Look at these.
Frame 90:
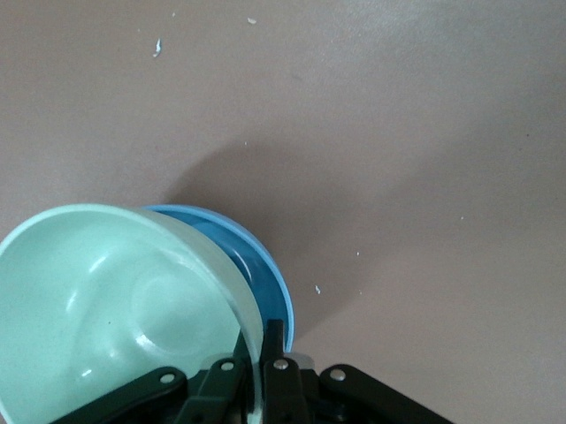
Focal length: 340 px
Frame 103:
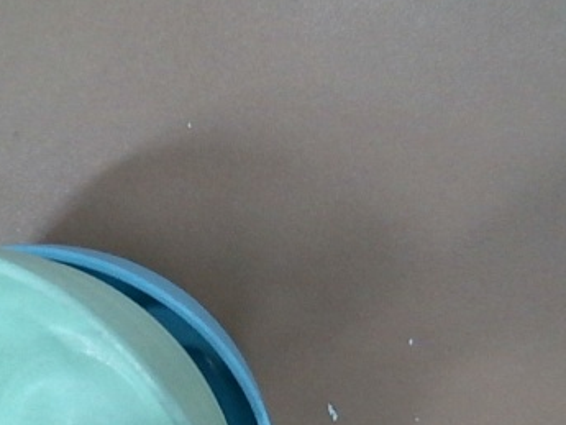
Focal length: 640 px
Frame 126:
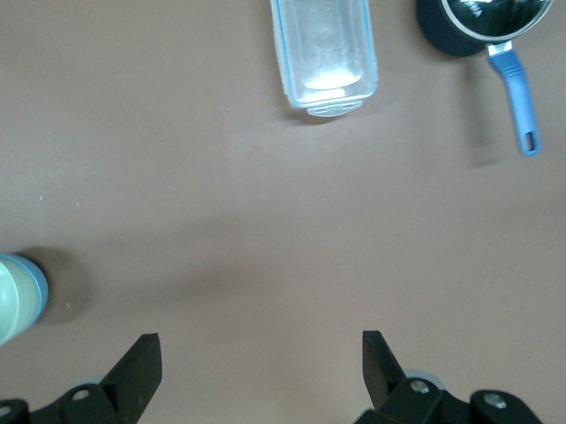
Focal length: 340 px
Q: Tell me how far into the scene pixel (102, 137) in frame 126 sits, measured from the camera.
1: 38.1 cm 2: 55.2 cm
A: 2
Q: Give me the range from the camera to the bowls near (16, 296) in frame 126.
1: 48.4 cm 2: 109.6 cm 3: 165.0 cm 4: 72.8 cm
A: 1
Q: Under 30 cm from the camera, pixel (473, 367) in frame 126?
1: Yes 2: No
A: 2
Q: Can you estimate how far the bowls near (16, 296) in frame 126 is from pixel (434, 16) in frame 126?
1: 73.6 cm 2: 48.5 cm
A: 1
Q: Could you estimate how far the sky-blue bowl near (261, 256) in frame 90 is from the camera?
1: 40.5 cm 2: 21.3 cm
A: 2
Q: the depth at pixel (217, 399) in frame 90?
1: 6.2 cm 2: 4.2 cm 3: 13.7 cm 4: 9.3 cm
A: 4
